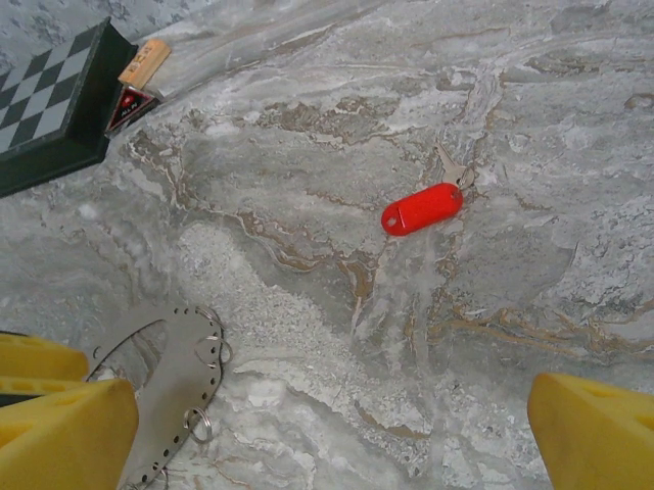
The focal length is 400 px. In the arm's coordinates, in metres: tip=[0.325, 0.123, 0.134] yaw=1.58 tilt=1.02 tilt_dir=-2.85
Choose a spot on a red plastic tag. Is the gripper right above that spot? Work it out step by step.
Red plastic tag: pixel (436, 203)
Going straight down, the gripper lands at: (434, 432)
Error right in the image: about 0.020 m
Error up in the image: about 0.117 m
Image right, in the arm's axes = (cos(yaw), sin(yaw)) = (cos(1.58), sin(1.58)) = (-0.009, 1.000)
Image up, in the arm's axes = (-sin(yaw), cos(yaw)) = (-1.000, -0.009)
Move = error right * image right + error up * image up = 0.020 * (-0.009, 1.000) + 0.117 * (-1.000, -0.009) = (-0.117, 0.019) m
Goal = tip + move = (0.325, 0.123) + (-0.117, 0.019) = (0.208, 0.142) m
Distance to move = sqrt((-0.117)^2 + 0.019^2) = 0.119 m
Lined up (within 0.02 m)? 0.119 >= 0.02, so no
